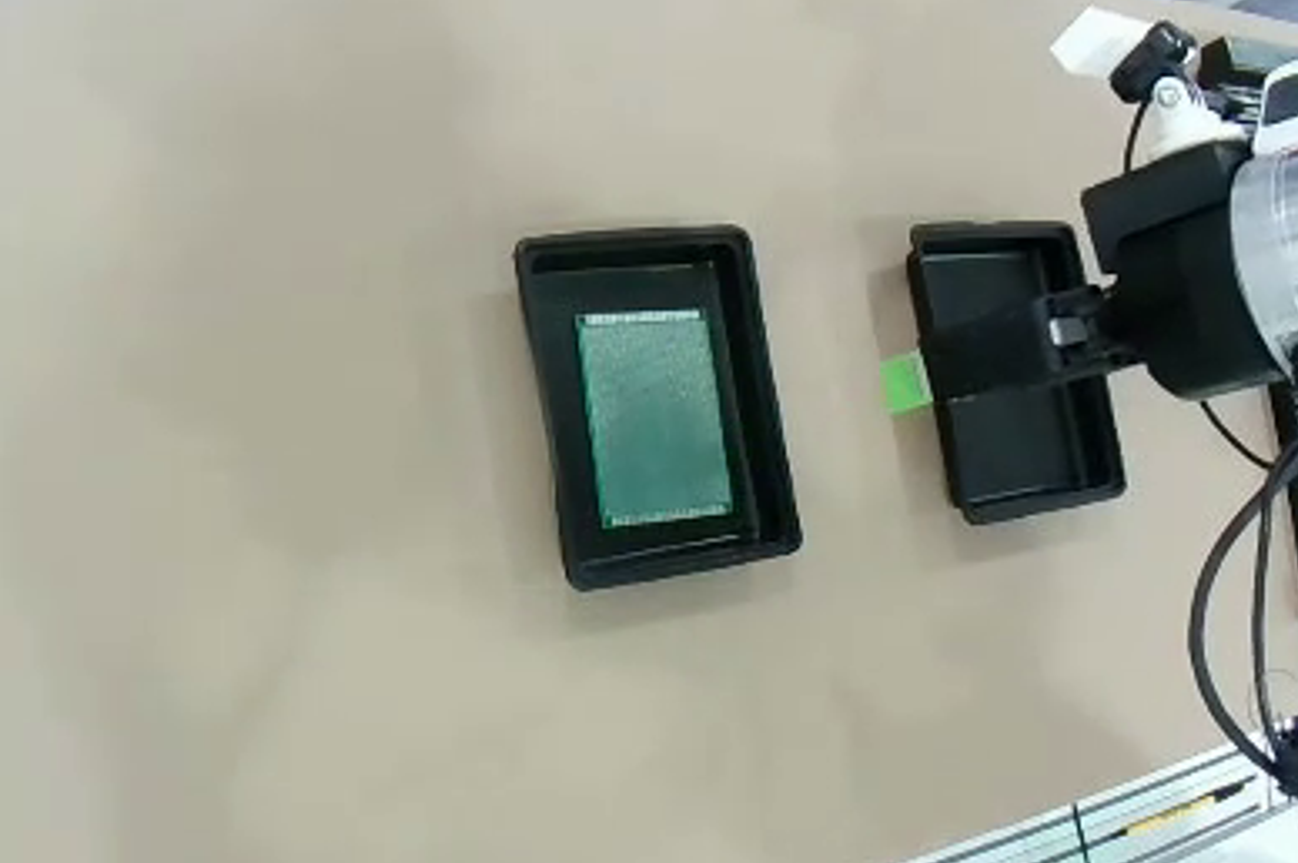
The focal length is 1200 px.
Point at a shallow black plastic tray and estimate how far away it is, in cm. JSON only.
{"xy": [647, 269], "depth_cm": 67.2}
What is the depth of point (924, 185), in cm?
75.3
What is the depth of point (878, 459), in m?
0.727
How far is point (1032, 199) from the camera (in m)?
0.788
